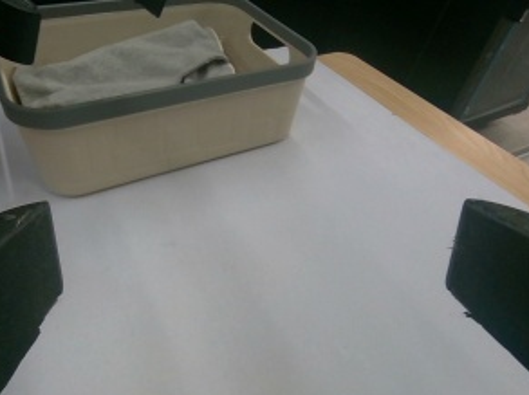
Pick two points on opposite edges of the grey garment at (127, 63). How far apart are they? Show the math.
True span ~ 21.6 cm
Opposite edges: (16, 87), (219, 45)
Span in the image = sqrt((219 - 16)**2 + (87 - 45)**2) = 207 px
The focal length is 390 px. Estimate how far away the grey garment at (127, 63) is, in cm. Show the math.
Distance = focal length * true span / span in the image = 390 * 21.6 / 207 = 40.7 cm
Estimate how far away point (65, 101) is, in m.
0.38
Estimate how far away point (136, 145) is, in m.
0.32
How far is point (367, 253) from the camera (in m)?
0.31
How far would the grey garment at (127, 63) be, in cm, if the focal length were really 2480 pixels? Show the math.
Distance = focal length * true span / span in the image = 2480 * 21.6 / 207 = 258.8 cm
